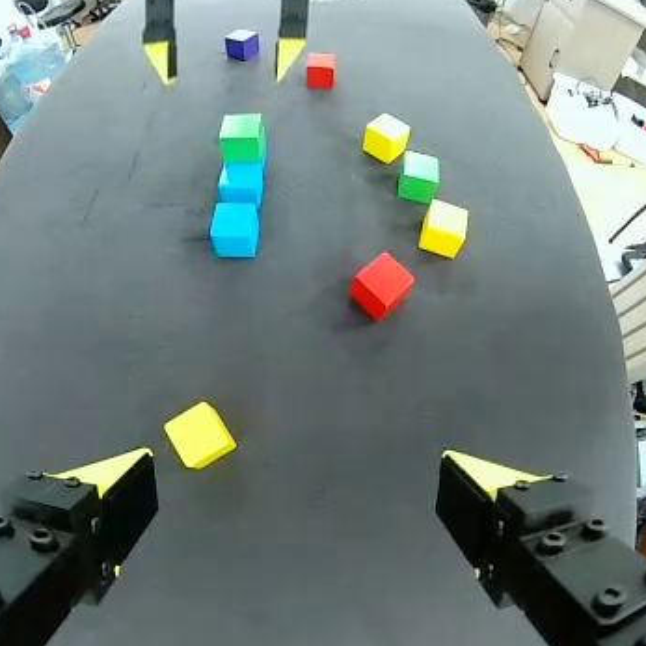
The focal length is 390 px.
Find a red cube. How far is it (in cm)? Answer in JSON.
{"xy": [382, 285], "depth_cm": 25.8}
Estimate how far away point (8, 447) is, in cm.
23.9
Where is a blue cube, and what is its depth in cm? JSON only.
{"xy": [233, 222], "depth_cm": 28.0}
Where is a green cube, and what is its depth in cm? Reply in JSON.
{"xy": [419, 170], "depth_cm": 29.8}
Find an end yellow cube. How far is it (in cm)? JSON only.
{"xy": [386, 136], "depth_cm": 31.4}
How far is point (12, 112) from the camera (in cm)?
145.1
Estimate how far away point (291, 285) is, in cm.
29.0
